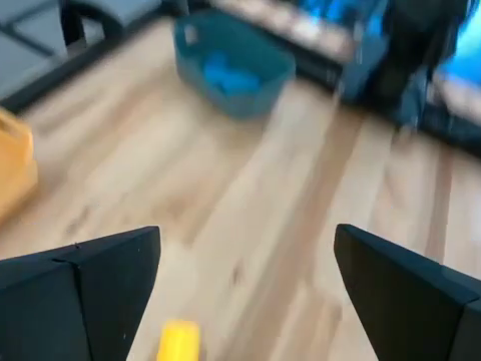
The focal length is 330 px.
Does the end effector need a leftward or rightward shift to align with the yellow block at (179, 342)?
Left.
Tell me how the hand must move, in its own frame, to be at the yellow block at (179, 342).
3.8 cm left, then 13.6 cm down, then 8.8 cm forward.
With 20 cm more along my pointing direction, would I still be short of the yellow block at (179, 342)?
No.
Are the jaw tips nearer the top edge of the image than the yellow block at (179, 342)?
Yes.
